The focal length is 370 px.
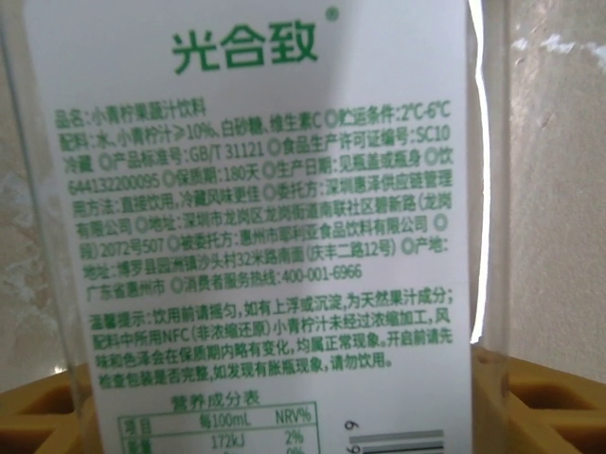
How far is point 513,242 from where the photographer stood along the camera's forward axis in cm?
8.8

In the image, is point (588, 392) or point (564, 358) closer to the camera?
point (588, 392)

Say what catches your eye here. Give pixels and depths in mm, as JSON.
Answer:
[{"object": "white-labelled bottle", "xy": [266, 227], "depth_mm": 48}]

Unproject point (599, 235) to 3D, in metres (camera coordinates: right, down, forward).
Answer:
(0.072, 0.002, 0.088)

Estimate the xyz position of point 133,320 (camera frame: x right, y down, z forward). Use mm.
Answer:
(-22, 13, 50)

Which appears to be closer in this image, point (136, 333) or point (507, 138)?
point (136, 333)

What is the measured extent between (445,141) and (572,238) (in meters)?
0.064

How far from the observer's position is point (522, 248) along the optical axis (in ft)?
0.291

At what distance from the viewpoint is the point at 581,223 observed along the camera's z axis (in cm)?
8.7

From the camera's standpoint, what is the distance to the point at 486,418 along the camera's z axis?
0.060 meters

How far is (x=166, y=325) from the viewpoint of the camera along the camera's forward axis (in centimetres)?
5.0

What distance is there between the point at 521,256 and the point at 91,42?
0.096 meters

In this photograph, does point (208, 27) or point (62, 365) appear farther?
point (62, 365)

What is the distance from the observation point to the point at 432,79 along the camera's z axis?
0.151 feet

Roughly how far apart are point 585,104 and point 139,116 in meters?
0.094

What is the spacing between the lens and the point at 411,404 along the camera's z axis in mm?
51

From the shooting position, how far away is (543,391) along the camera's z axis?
6.9 cm

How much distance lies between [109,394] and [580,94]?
10.9cm
